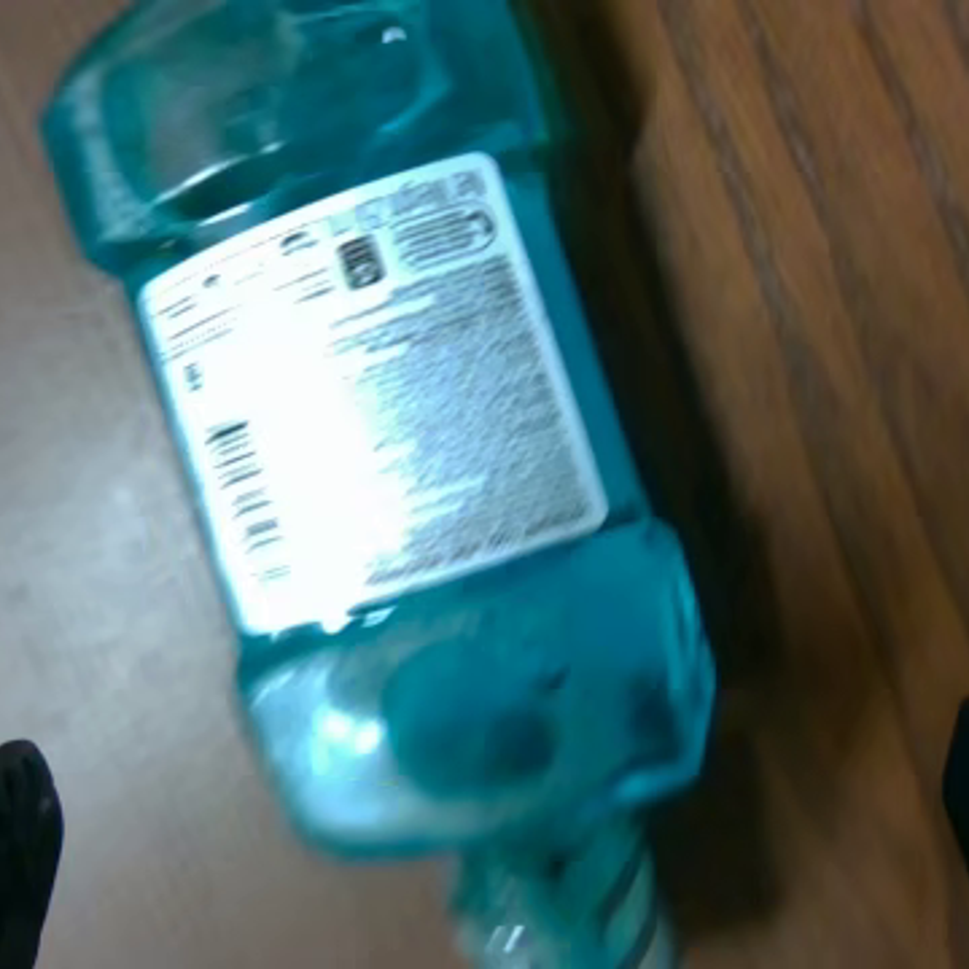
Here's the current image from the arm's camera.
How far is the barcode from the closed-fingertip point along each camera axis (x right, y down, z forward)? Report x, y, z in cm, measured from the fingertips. [-3.4, -3.4, 3.2]
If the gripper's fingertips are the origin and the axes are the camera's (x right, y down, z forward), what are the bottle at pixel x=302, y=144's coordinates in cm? [-2.4, -8.2, 2.8]
